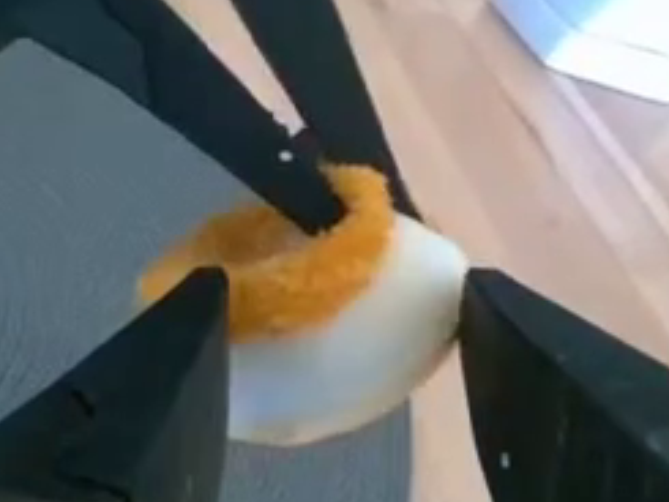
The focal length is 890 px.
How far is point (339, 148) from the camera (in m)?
0.12
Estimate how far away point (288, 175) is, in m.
0.12
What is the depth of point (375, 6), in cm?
47.0
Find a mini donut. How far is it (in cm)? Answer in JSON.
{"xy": [304, 323], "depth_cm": 11.0}
